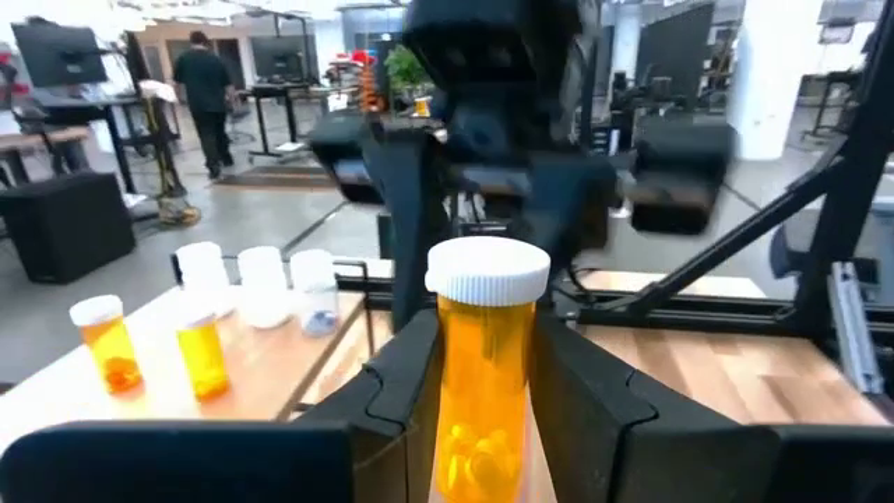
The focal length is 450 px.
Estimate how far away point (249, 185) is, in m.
4.80
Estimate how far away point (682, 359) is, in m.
0.56
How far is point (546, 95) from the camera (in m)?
0.19
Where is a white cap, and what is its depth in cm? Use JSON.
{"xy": [485, 270], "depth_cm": 9.4}
